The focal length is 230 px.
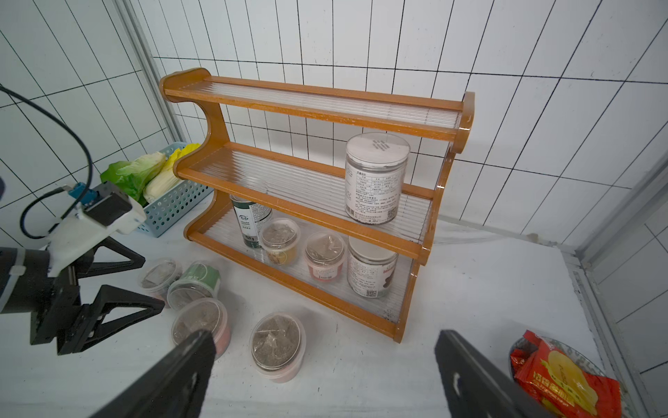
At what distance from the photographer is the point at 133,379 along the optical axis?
350 millimetres

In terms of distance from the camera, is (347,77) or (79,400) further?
(347,77)

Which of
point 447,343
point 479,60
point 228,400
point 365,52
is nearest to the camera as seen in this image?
point 447,343

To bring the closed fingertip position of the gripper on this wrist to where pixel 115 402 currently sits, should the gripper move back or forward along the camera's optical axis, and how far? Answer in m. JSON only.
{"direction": "back", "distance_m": 0.035}

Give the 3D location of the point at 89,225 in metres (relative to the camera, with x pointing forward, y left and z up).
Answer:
(0.260, 0.262, -0.017)

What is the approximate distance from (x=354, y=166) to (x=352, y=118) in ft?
0.18

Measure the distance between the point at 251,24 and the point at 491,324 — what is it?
2.442 ft

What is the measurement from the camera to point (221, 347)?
356mm

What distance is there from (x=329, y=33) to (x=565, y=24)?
384 millimetres

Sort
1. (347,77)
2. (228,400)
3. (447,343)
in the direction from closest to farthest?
(447,343) < (228,400) < (347,77)

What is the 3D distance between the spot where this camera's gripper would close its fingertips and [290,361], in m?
0.26

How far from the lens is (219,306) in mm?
367

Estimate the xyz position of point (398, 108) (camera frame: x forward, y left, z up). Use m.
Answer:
(0.313, -0.099, 0.126)

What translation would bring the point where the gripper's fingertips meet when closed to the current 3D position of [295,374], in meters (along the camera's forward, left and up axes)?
(0.247, 0.043, -0.175)

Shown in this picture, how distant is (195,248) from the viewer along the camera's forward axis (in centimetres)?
54.0

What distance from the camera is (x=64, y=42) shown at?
55.7cm

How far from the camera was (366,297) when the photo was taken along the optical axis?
42.2cm

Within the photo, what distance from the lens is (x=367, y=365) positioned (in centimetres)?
35.3

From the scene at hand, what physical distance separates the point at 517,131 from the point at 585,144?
0.349 ft

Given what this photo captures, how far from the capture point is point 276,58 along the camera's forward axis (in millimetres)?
557

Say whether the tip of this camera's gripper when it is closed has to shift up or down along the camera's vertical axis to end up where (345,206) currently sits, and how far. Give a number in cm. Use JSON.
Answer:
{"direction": "up", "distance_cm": 5.5}

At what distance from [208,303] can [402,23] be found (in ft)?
1.85

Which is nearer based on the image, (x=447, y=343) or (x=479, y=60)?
(x=447, y=343)

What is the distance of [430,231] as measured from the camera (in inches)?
12.08

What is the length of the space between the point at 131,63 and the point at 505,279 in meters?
1.09

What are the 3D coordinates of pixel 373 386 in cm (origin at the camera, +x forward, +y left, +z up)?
(33.4, -7.0, -23.6)

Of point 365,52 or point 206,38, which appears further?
point 206,38
